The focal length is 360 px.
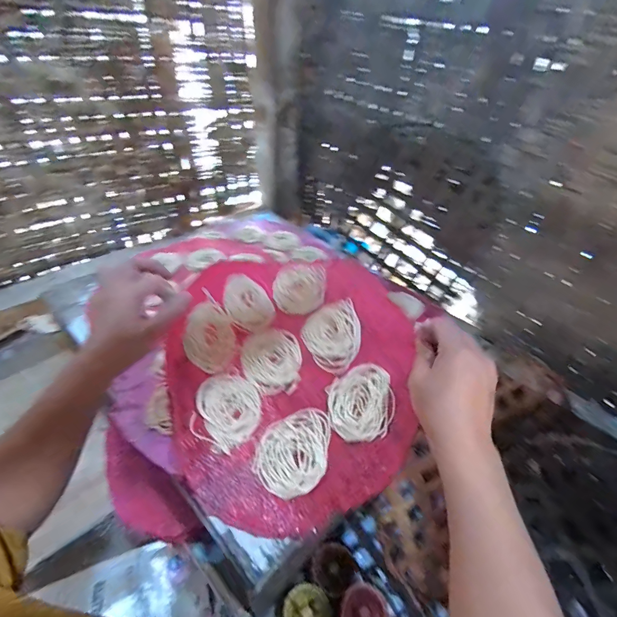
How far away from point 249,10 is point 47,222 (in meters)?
0.672

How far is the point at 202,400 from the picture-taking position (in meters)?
0.386

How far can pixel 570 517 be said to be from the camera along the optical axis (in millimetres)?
454

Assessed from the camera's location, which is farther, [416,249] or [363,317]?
[416,249]

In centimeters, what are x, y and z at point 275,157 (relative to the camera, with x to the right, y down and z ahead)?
(-9.7, -44.4, 104.5)

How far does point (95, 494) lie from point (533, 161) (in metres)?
1.502

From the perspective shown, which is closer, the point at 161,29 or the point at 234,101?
the point at 161,29

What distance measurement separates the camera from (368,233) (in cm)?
93.9

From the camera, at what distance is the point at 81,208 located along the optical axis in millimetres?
845

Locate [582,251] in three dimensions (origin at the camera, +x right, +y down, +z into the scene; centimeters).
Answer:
(48.0, -9.9, 62.4)

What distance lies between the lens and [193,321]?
38.8cm

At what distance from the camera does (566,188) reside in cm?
60.2

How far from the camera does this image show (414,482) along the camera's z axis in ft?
1.530

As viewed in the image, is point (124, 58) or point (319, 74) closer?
point (124, 58)

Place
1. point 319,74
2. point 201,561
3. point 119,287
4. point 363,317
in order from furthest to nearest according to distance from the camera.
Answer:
point 319,74
point 201,561
point 363,317
point 119,287

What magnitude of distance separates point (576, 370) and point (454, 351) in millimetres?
620

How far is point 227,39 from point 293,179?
0.386 meters

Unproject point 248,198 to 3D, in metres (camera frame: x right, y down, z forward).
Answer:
(-0.185, -0.341, 1.103)

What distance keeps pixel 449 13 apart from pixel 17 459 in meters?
0.872

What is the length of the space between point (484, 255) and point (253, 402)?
0.608 meters

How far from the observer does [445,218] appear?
799 millimetres

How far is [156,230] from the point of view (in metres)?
0.966

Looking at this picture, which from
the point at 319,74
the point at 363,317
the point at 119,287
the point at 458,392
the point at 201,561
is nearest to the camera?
the point at 458,392
